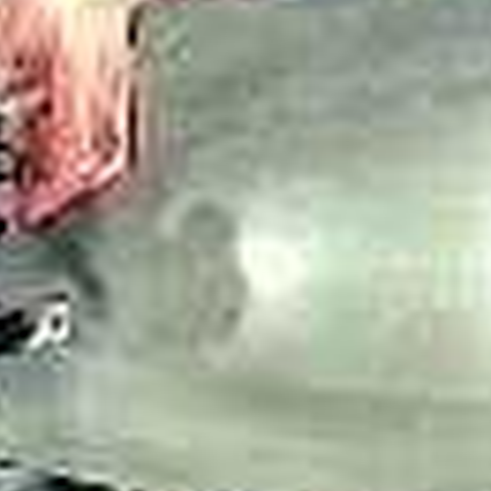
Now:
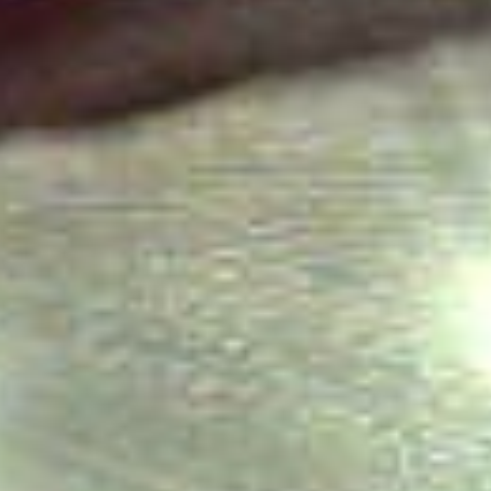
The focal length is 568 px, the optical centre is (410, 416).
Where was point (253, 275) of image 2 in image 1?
[348, 70]
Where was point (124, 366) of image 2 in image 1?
[286, 132]
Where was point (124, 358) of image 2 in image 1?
[286, 128]
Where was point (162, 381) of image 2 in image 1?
[307, 130]
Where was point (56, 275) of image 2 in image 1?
[244, 103]
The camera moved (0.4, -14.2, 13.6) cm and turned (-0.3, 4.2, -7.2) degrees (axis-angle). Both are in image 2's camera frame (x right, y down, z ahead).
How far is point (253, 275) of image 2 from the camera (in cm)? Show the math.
In image 1: (348, 70)
Lens distortion: too large to triangulate
Depth: about 10.3 cm
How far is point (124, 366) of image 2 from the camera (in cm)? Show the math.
In image 1: (286, 132)
Lens distortion: too large to triangulate
Depth: about 12.5 cm
